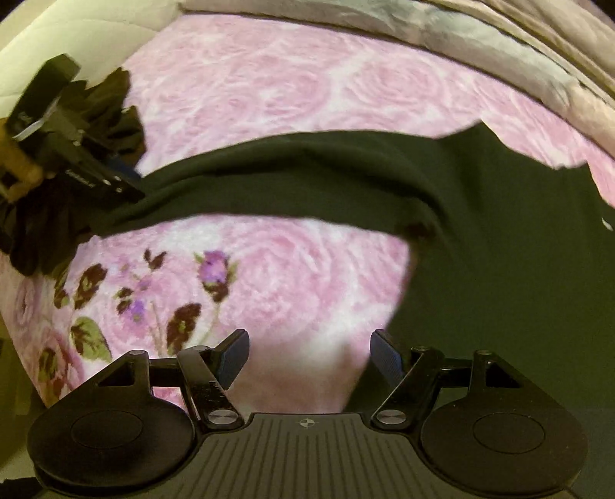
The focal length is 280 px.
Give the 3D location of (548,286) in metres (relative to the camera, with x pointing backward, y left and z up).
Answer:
(-0.192, -0.226, -0.021)

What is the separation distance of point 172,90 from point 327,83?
236mm

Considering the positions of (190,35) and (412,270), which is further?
(190,35)

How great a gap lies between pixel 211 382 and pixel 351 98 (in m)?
0.329

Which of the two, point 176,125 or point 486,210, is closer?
point 486,210

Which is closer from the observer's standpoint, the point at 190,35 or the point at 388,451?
the point at 388,451

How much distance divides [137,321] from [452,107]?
0.430 metres

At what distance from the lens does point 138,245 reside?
10.72 inches

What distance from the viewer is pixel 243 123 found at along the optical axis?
0.985ft

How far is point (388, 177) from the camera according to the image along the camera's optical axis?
0.235 metres

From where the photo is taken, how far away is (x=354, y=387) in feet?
0.682

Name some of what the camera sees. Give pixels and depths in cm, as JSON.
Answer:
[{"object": "dark sleeve", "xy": [308, 173], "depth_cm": 25.6}, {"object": "pink rose blanket", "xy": [269, 276], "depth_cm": 24.2}]

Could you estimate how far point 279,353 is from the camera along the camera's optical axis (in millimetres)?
223

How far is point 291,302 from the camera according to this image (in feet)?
0.766

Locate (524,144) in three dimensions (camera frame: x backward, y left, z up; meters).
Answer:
(-0.253, -0.273, 0.148)

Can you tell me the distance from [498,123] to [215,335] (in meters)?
0.402

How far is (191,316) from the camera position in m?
0.242

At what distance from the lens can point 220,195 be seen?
0.880 feet
